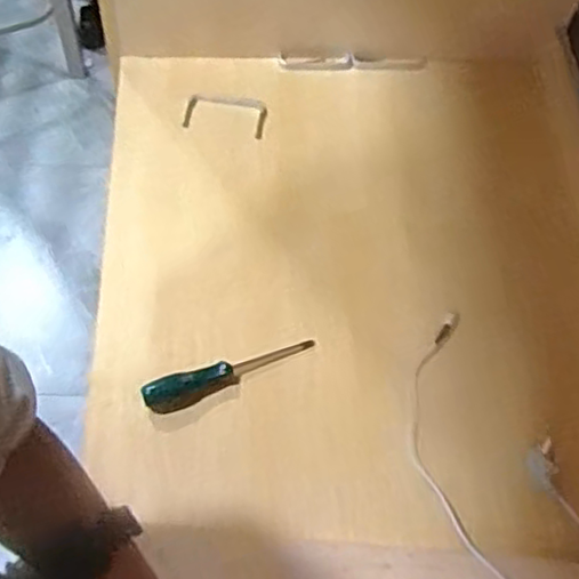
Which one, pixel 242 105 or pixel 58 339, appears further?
pixel 58 339

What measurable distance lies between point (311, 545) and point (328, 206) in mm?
396

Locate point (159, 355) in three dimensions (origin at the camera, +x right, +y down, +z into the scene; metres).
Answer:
(-0.140, 0.071, 0.805)

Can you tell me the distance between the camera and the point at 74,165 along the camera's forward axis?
180.2 cm

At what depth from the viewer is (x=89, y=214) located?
5.694 ft

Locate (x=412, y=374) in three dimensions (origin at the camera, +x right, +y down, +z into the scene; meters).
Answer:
(0.133, 0.091, 0.822)

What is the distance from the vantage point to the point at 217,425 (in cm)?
79.0

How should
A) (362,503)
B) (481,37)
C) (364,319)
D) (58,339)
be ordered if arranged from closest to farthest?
(362,503) → (364,319) → (481,37) → (58,339)

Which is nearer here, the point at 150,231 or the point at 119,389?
the point at 119,389

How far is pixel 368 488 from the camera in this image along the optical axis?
0.759m

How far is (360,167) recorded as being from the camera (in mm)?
947

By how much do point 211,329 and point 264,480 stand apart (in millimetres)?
173

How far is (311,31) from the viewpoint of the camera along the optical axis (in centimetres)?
120.4

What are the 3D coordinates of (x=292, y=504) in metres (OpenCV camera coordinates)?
(0.003, 0.214, 0.756)

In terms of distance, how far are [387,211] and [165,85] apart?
34.0 centimetres

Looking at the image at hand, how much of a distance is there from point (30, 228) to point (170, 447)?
1101mm

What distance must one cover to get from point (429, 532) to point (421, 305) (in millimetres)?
252

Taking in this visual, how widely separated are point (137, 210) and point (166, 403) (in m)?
0.259

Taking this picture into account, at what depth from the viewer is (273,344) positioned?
827 mm

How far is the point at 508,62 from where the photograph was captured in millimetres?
1100

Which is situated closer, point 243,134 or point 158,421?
point 158,421

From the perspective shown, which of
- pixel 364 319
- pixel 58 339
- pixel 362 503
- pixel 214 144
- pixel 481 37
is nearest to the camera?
pixel 362 503

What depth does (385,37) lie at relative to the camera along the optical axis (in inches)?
46.45
